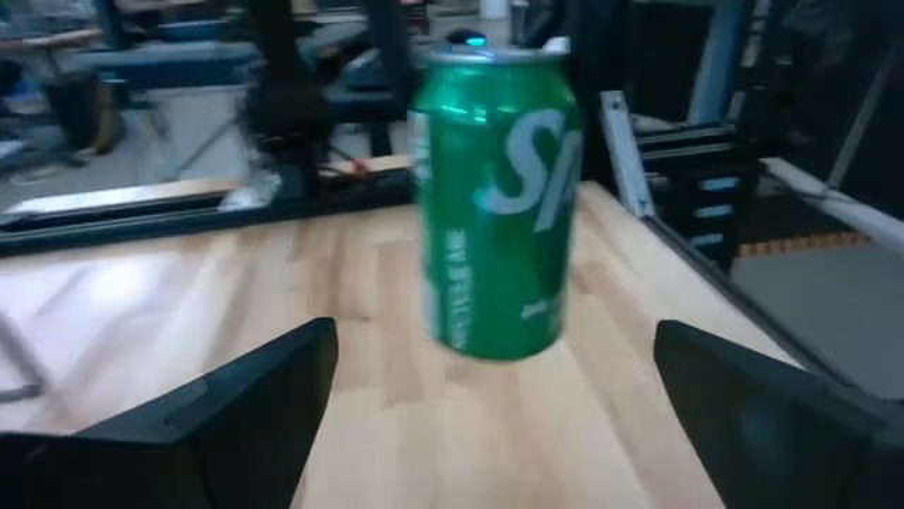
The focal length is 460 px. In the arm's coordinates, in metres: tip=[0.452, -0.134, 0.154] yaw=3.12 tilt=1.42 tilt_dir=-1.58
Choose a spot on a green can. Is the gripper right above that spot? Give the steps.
Green can: at (495, 119)
Where the gripper would land: below the image
Offset right in the image ≈ 0.004 m
Offset up in the image ≈ 0.065 m
Image right, in the arm's axes = (cos(yaw), sin(yaw)) = (cos(3.12), sin(3.12)) = (-1.000, 0.022)
Image up, in the arm's axes = (-sin(yaw), cos(yaw)) = (-0.022, -1.000)
Move = offset right × image right + offset up × image up = 0.004 × (-1.000, 0.022) + 0.065 × (-0.022, -1.000) = (-0.005, -0.065) m
Goal = tip + move = (0.452, -0.134) + (-0.005, -0.065) = (0.447, -0.199) m
Distance to move = √((-0.005)² + (-0.065)²) = 0.065 m
Lined up (within 0.02 m)? 0.065 ≥ 0.02, so no
